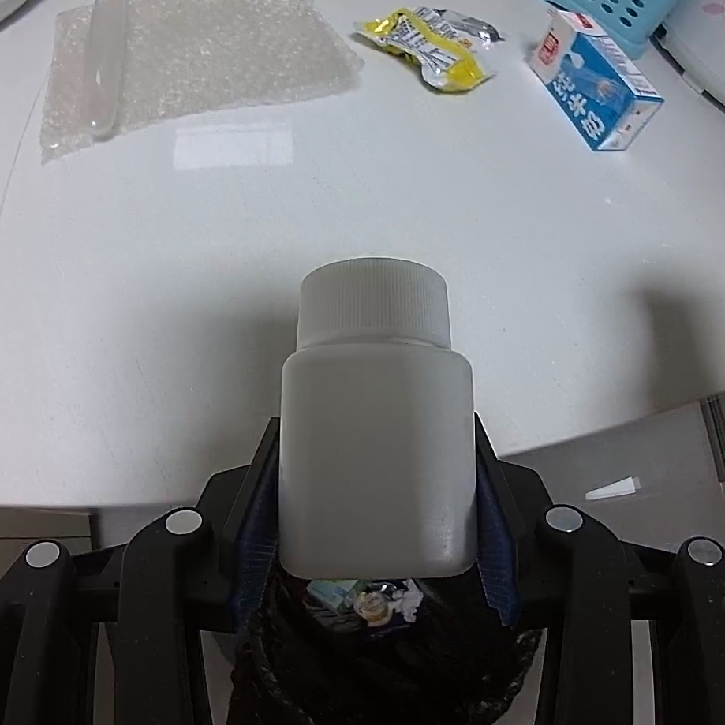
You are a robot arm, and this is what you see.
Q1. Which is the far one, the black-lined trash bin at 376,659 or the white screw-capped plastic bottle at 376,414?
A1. The black-lined trash bin

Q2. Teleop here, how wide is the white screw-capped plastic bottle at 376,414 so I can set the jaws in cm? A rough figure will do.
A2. About 4 cm

